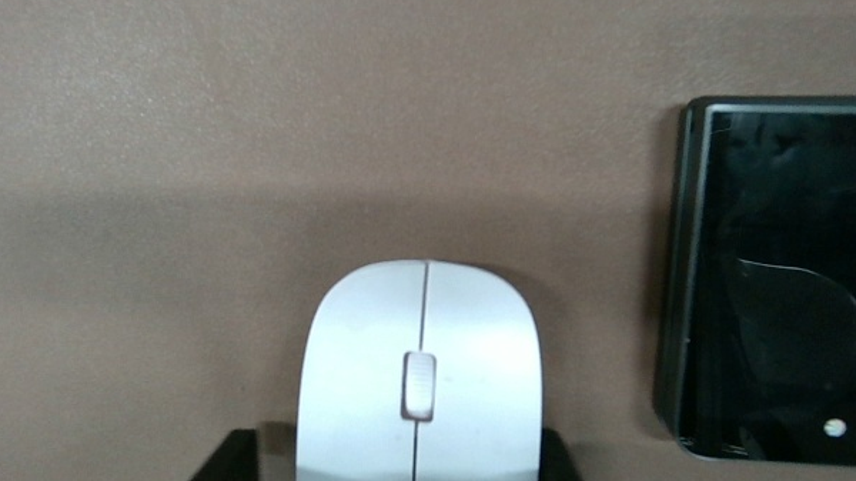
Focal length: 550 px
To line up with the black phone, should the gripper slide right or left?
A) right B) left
A
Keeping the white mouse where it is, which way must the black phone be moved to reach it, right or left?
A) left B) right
A
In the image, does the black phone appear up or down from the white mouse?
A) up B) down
A
